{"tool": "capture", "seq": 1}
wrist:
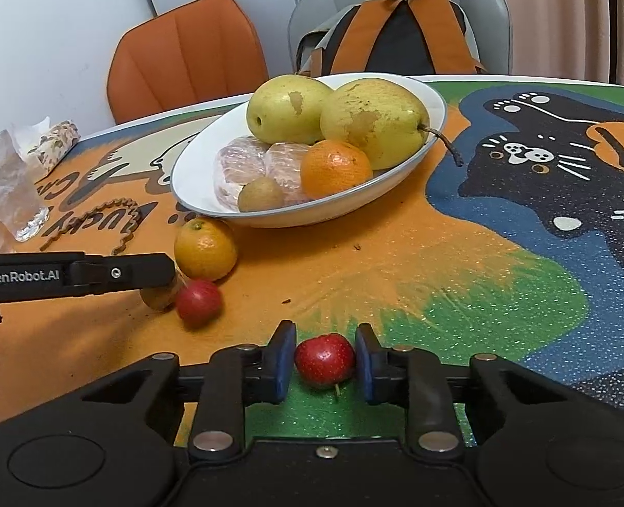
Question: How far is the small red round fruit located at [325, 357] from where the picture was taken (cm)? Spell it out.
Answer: Fourteen centimetres

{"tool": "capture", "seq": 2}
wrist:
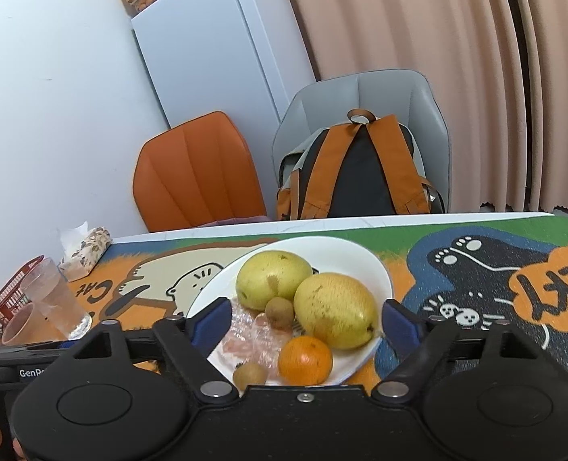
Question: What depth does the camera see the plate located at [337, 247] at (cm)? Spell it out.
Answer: Thirty-two centimetres

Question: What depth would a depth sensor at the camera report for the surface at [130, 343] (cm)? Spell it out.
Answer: Eight centimetres

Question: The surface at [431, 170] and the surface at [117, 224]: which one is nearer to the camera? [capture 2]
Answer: The surface at [431, 170]

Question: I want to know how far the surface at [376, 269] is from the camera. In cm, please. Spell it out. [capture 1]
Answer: Twenty-one centimetres

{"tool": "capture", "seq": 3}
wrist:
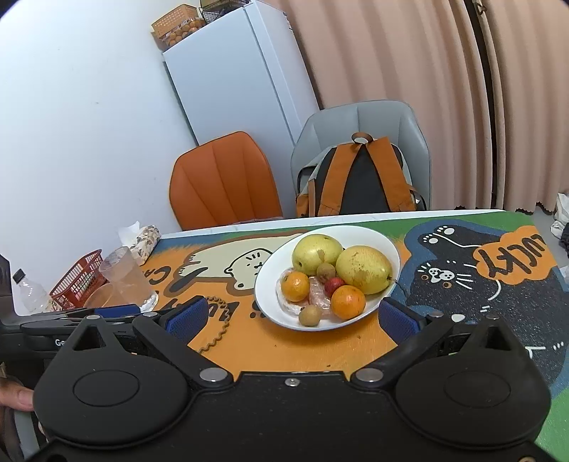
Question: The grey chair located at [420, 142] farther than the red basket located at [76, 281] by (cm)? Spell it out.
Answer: Thirteen centimetres

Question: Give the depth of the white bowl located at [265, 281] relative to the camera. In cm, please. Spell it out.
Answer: Thirty-nine centimetres

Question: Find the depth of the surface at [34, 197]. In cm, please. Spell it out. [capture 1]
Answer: Thirty-eight centimetres

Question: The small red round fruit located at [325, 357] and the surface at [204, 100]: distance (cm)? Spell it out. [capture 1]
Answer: One hundred seven centimetres

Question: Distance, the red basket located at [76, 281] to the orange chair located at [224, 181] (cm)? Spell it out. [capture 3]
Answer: Seventy-seven centimetres

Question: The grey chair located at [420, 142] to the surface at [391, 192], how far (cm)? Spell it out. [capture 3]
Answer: Eighteen centimetres

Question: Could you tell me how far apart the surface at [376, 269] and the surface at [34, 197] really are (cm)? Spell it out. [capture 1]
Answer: Forty-two centimetres

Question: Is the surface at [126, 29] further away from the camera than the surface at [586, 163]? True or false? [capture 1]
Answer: True

